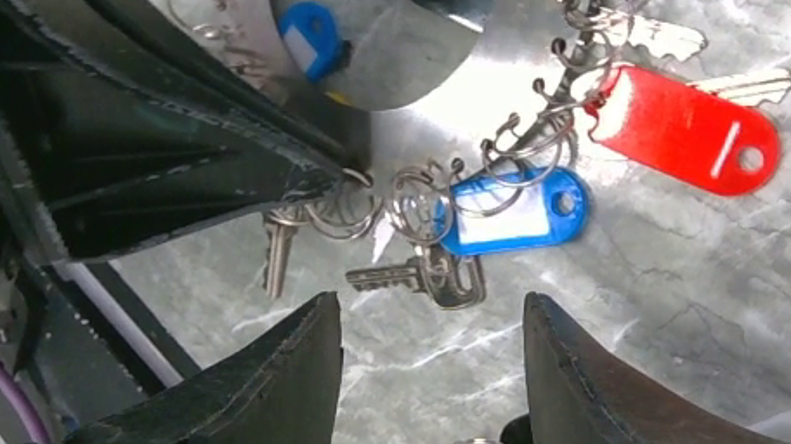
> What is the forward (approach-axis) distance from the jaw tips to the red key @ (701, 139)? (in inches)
1.6
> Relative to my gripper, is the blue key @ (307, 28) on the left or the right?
left
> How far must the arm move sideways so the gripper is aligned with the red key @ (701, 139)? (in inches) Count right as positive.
2.6
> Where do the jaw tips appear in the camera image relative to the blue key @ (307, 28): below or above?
below
